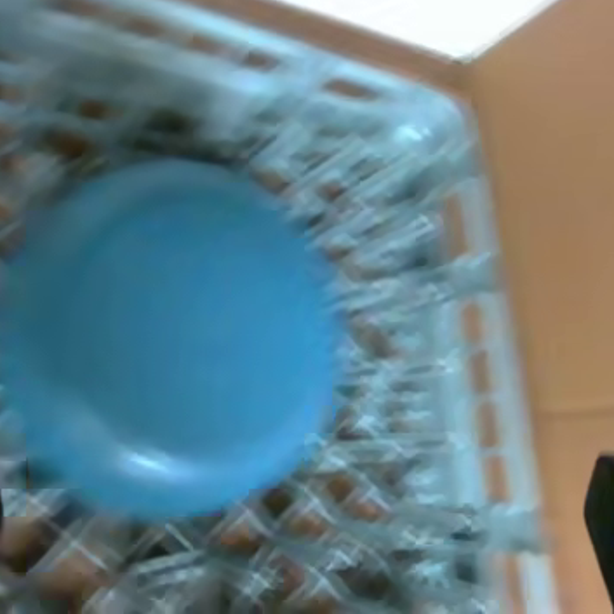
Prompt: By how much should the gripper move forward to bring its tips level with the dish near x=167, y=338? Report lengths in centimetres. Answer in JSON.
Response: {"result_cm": 17.0}

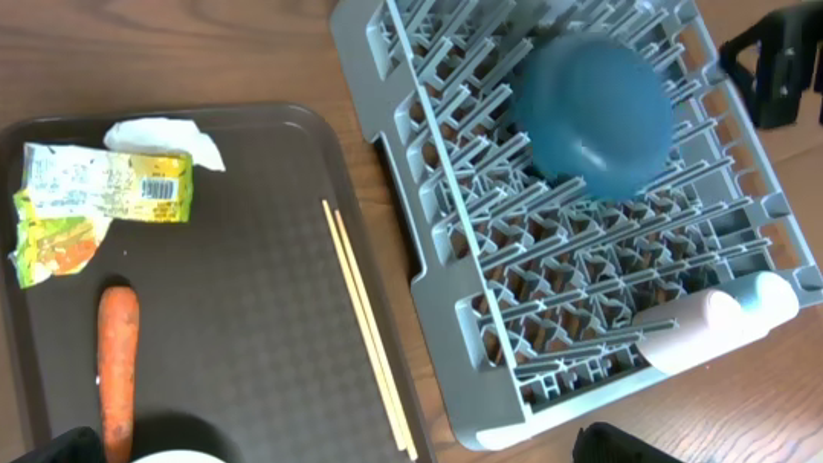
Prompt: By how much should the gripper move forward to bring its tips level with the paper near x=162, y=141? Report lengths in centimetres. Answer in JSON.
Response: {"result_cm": 35.1}

